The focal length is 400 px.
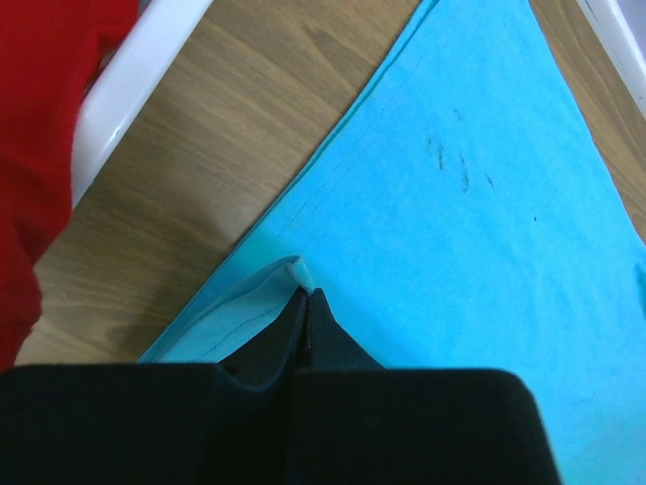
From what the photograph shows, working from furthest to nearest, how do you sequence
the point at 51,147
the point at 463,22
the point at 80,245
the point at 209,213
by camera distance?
the point at 463,22, the point at 209,213, the point at 80,245, the point at 51,147

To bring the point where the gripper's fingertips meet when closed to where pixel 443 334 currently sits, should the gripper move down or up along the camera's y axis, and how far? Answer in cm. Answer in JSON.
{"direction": "down", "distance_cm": 4.1}

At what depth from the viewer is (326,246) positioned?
0.706ft

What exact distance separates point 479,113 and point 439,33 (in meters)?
0.055

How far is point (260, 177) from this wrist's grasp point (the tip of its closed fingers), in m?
0.072

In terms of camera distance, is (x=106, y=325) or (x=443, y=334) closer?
(x=106, y=325)

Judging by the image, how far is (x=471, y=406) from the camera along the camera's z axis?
0.031 m

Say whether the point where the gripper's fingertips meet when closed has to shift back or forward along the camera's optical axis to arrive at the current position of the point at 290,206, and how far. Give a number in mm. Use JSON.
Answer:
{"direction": "forward", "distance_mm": 51}

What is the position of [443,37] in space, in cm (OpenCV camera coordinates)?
(6.7, -11.9, 22.2)

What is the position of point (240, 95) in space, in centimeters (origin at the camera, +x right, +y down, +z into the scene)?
(-3.9, -6.9, 18.0)

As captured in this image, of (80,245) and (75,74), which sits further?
(80,245)

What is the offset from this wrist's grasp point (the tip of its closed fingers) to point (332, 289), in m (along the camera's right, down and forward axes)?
(0.010, 0.005, 0.074)

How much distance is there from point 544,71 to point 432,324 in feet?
0.612

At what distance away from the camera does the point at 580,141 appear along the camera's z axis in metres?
0.295

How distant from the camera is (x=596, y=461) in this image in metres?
0.413

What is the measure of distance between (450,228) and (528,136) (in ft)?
0.289

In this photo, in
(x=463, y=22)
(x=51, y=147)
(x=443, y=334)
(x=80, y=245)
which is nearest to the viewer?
(x=51, y=147)

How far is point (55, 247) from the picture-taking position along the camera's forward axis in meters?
0.159

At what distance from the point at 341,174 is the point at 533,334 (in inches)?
8.72

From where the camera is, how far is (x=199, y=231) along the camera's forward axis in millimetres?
184

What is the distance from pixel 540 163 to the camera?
0.280 metres

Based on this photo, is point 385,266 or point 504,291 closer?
point 385,266

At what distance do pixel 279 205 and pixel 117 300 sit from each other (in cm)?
8.5

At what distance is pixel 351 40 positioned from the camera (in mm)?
199

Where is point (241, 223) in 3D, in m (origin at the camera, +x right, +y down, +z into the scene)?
(-0.041, -0.011, 0.193)

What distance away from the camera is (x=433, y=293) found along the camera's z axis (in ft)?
0.846

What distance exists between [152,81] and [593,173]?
0.336m
